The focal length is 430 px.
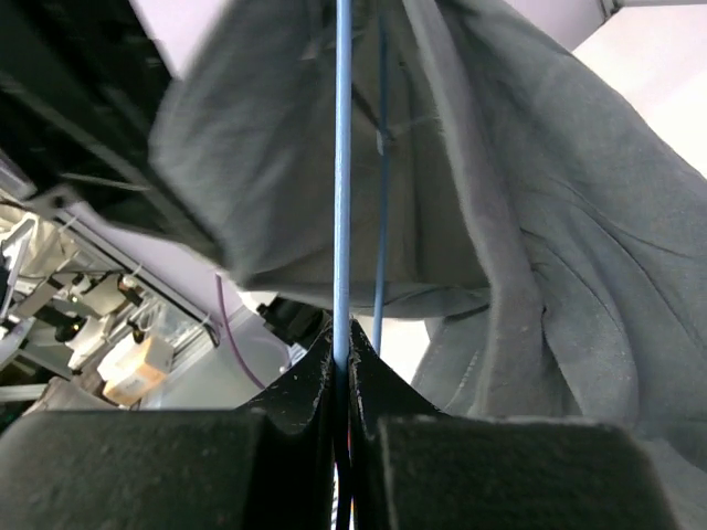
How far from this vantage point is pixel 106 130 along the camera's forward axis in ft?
0.460

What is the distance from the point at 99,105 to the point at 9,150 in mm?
52

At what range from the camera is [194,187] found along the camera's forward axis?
5.65 inches

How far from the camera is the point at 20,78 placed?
130 mm

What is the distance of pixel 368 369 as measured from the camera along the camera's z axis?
100mm

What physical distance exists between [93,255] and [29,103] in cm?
74.7

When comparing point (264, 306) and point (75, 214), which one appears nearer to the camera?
point (264, 306)

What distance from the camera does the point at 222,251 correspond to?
152 mm

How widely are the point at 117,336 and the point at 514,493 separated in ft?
4.697

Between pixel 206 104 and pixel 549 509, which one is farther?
pixel 206 104

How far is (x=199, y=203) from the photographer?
145 millimetres

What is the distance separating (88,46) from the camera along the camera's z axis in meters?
0.138

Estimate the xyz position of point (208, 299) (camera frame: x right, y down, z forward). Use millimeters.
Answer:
(-305, 65, 910)

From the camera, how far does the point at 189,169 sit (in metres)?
0.142

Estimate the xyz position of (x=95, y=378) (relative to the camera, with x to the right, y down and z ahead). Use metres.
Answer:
(-0.735, 0.312, 1.222)

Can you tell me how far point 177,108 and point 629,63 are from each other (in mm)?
757

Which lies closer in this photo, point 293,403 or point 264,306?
point 293,403
